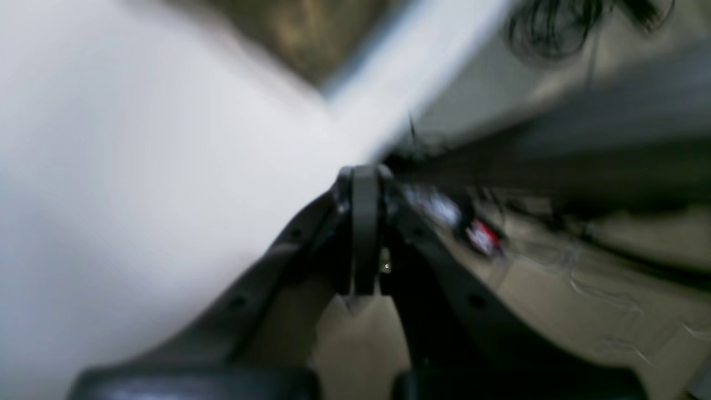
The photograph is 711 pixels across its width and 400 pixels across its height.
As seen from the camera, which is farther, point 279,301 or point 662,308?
point 662,308

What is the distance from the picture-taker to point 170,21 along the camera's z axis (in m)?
0.184

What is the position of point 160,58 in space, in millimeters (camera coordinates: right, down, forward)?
(-125, -90, 185)

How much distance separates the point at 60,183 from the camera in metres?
0.186

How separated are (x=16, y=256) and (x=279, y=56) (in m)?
0.211

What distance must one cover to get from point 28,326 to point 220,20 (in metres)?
0.235

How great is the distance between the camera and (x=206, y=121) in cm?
19.1

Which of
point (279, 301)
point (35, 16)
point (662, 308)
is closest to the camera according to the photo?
point (279, 301)

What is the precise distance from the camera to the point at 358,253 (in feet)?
0.320

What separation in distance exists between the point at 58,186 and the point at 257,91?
0.138 m

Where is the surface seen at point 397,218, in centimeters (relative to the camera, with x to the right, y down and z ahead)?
(1.1, 0.5, 9.2)

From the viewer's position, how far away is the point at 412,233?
0.085 metres

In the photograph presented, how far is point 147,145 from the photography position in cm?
18.9

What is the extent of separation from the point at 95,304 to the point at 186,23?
0.629ft

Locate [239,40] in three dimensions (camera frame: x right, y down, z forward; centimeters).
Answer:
(-7.7, -10.2, 18.8)

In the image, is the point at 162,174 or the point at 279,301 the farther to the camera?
the point at 162,174

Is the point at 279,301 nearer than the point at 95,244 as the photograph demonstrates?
Yes

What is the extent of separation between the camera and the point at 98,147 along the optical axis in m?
0.188

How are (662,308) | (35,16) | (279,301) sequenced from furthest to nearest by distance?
(662,308)
(35,16)
(279,301)

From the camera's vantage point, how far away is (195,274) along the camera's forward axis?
201mm

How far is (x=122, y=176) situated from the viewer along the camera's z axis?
19.1 cm

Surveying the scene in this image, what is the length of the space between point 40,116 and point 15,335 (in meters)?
0.145

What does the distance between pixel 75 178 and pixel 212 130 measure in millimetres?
91
